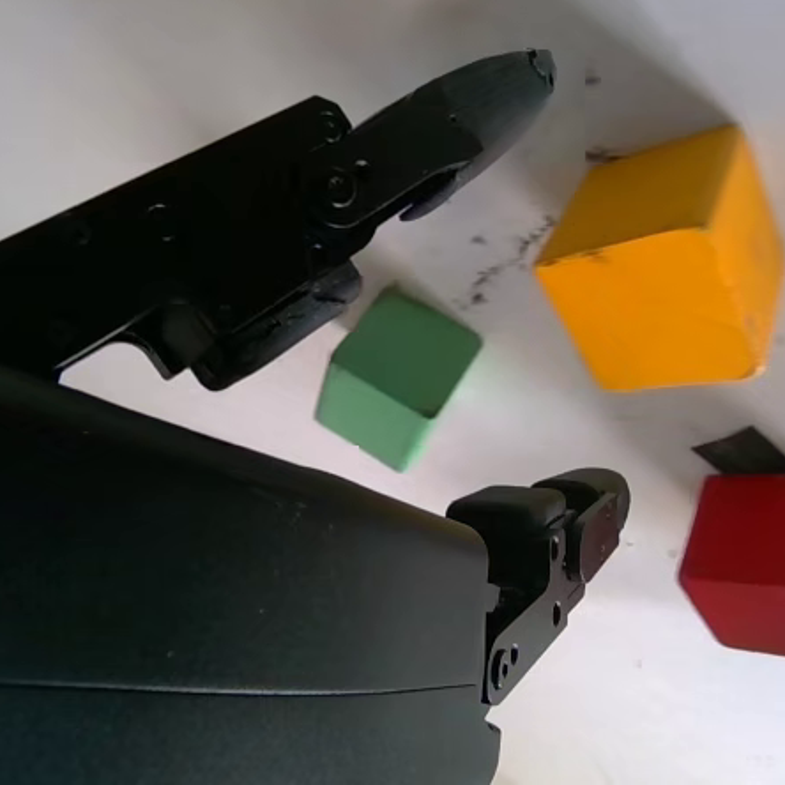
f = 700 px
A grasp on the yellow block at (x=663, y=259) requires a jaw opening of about 68 mm.
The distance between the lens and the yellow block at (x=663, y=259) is 162 mm.
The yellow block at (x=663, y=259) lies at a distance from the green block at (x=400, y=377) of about 122 mm.
